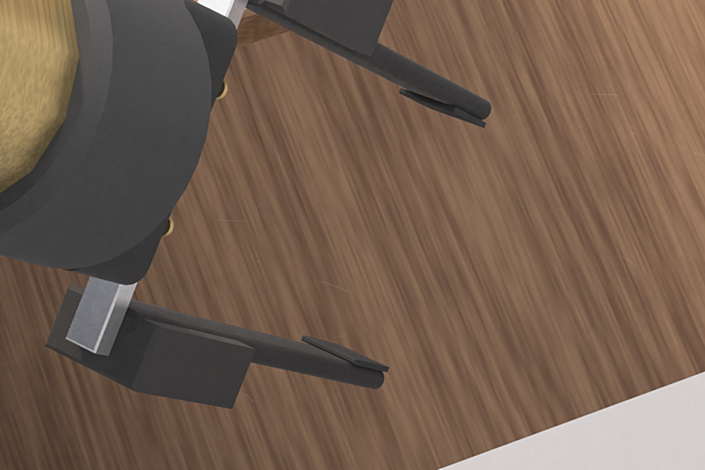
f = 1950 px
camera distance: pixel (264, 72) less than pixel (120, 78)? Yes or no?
No.

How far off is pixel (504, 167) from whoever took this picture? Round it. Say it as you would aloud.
One hundred forty-six centimetres.

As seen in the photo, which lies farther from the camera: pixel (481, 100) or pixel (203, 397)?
Pixel (481, 100).

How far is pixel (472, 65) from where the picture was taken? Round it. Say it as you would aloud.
One hundred forty-eight centimetres.

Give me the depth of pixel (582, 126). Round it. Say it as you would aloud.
One hundred forty-seven centimetres.

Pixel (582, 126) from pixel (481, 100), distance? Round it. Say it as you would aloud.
Ninety-three centimetres.

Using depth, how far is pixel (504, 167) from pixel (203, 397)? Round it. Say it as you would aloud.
One hundred centimetres.

